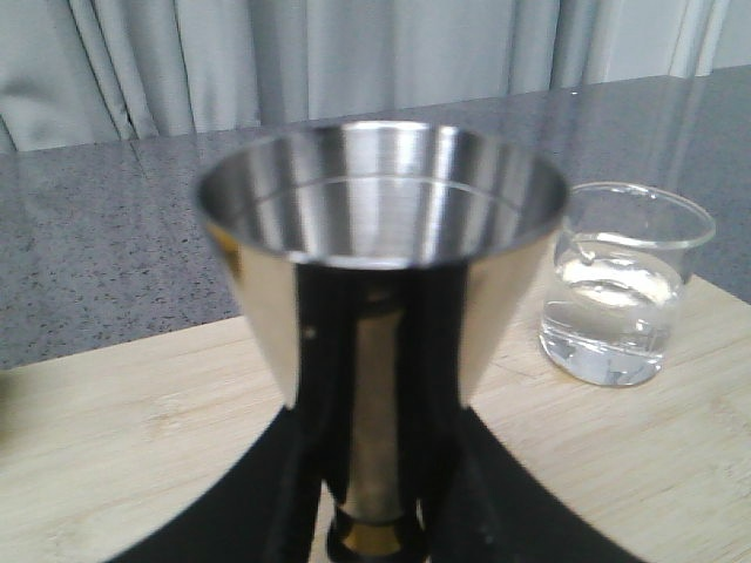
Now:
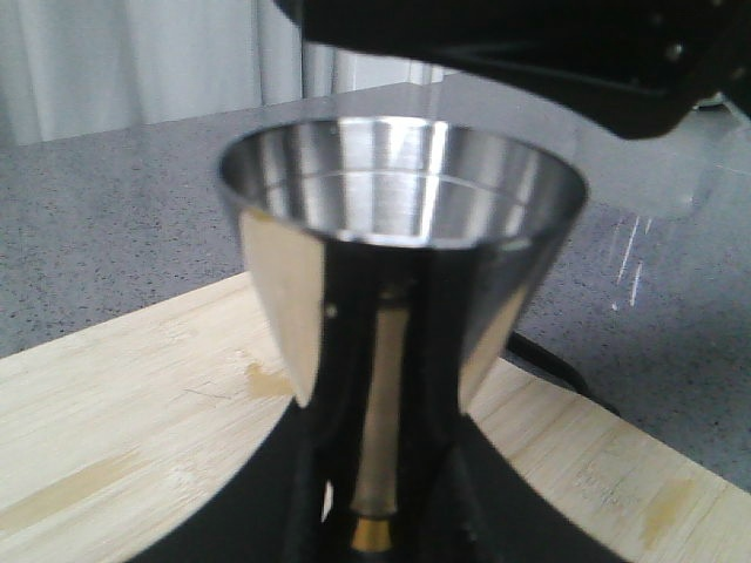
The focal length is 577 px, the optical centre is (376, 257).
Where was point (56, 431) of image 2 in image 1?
hidden
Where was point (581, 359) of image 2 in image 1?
out of view
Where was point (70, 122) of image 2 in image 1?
[334, 107]
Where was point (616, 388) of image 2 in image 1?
out of view
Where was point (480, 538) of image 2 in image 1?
on the gripper
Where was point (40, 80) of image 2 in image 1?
[314, 66]
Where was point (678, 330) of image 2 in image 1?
out of view
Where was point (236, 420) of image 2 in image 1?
[543, 408]
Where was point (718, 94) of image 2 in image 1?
moved
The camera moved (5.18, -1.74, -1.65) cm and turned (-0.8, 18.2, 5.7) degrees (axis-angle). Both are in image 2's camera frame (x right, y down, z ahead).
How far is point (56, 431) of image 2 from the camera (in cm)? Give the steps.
In image 1: hidden, so can't triangulate
Depth ≈ 21.8 cm
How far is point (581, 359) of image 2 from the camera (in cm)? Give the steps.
In image 1: out of view, so can't triangulate
Depth ≈ 30.9 cm
